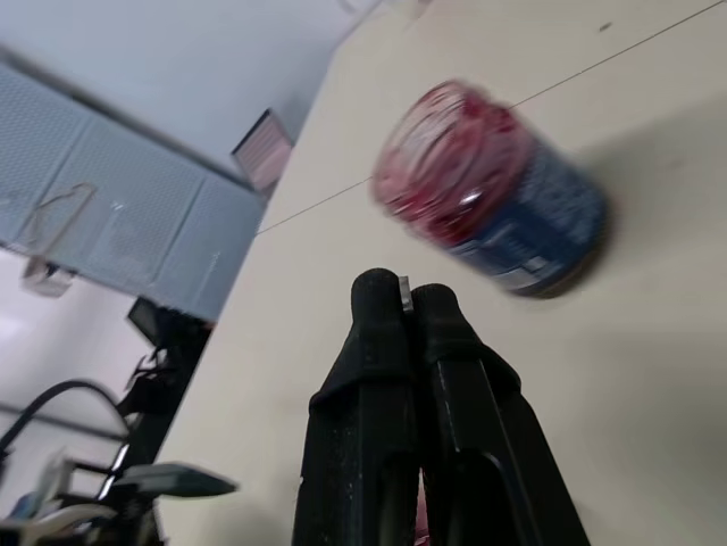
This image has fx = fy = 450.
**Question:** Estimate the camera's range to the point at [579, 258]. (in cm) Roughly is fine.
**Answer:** Roughly 17 cm.

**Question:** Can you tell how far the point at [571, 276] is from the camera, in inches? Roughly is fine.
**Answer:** Maybe 7 in.

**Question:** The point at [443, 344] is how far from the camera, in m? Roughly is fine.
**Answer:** Depth: 0.07 m.

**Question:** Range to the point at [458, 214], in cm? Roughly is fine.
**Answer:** Roughly 15 cm from the viewpoint.

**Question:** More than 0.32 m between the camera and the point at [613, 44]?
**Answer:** no

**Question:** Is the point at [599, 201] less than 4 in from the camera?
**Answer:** no

